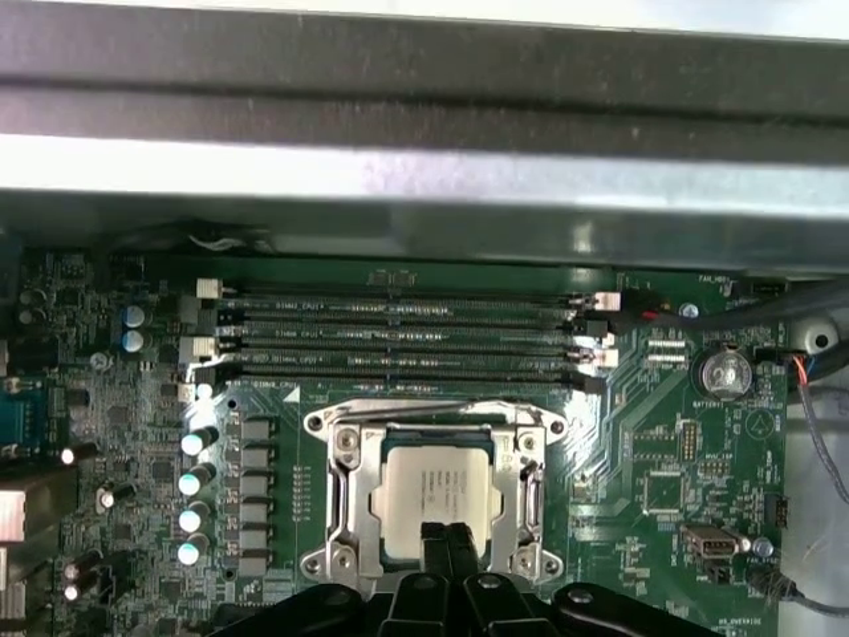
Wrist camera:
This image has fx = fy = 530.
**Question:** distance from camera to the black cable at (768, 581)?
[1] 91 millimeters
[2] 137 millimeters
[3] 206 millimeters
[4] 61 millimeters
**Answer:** [3]

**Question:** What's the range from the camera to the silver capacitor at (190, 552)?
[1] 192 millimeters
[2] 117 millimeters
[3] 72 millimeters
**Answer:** [1]

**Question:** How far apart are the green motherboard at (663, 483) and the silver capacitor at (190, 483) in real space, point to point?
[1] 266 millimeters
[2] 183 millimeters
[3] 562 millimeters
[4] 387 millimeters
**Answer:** [2]

